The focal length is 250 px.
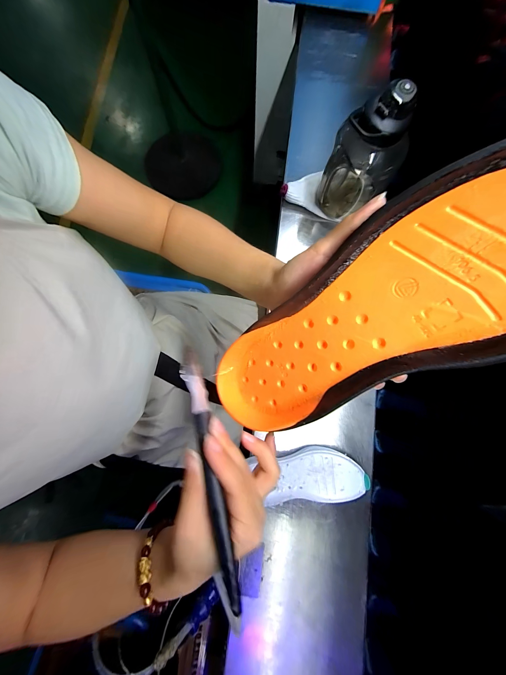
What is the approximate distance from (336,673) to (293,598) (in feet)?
0.364

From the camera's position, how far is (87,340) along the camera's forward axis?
0.643 ft

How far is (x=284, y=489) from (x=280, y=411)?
292 millimetres

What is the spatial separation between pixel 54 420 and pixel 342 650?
23.17 inches

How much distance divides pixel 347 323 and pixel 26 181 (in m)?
0.249

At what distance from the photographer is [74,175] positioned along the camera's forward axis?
0.620 ft

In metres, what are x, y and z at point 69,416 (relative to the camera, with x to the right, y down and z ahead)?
(-0.138, 0.059, 0.186)

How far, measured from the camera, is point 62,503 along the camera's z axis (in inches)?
15.09

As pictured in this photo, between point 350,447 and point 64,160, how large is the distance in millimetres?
558

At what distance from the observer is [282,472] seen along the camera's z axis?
17.70 inches

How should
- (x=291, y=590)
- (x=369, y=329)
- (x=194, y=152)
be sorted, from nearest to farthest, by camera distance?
(x=369, y=329), (x=291, y=590), (x=194, y=152)

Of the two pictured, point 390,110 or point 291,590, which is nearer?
point 390,110

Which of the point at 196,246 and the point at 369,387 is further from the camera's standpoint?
the point at 196,246

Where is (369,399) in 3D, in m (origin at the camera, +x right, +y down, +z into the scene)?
(0.232, 0.123, 0.492)

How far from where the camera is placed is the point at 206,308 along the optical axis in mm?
503

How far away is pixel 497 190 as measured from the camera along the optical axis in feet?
0.437

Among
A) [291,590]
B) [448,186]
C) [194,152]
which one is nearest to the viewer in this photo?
[448,186]

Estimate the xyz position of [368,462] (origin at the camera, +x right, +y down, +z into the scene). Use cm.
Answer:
(22.0, 23.8, 47.2)

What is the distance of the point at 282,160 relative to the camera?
1.029 m

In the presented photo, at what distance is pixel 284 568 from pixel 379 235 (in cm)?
54.9

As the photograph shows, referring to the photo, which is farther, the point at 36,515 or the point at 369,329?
the point at 36,515

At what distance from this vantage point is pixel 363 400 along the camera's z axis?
49.1 cm

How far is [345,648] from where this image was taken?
16.10 inches
